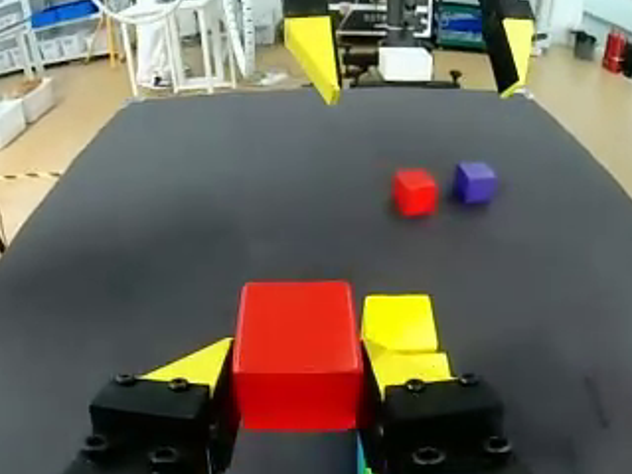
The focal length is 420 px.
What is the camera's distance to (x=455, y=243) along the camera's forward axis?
0.346 metres

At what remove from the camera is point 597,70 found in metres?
3.255

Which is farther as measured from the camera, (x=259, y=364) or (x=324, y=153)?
(x=324, y=153)

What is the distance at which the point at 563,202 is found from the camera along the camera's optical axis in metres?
0.385

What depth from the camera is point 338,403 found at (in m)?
0.093

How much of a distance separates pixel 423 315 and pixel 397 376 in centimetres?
9.7

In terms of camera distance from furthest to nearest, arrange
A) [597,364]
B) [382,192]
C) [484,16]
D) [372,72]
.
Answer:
[372,72] → [382,192] → [597,364] → [484,16]

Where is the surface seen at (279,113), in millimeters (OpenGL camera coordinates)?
(-50, 169, -554)

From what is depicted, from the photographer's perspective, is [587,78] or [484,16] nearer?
[484,16]

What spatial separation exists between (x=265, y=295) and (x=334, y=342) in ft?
0.075

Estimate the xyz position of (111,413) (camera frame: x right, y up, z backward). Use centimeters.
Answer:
(-3.8, -3.4, -6.7)

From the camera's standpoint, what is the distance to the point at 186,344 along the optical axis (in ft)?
0.888

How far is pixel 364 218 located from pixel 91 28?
4522 mm

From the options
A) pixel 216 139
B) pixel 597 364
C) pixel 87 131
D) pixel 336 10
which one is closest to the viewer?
pixel 597 364

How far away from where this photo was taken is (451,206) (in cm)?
38.6

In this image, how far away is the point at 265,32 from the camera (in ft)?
12.182

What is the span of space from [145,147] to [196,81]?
2.567m

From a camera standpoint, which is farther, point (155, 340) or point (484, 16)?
point (155, 340)

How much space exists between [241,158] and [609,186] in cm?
43.6

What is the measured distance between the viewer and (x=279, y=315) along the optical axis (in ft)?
0.333

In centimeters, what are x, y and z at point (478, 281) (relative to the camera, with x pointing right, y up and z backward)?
(12.7, -3.7, -31.0)

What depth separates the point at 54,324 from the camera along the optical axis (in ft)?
0.905

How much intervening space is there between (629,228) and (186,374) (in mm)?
439
